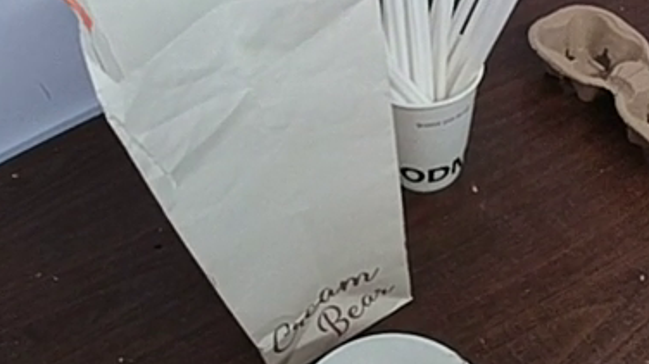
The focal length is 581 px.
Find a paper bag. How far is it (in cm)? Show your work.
Location: (249, 169)
Edge pixels: (135, 162), (383, 50)
Size in pixels = sqrt((383 - 135)^2 + (162 - 50)^2) = 272 px
Physical size ≈ 10.6 cm
Distance = focal length * physical size / size in pixels = 581 * 10.6 / 272 = 22.6 cm
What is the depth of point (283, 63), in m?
0.22
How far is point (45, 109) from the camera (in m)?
0.58
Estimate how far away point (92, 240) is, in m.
0.47
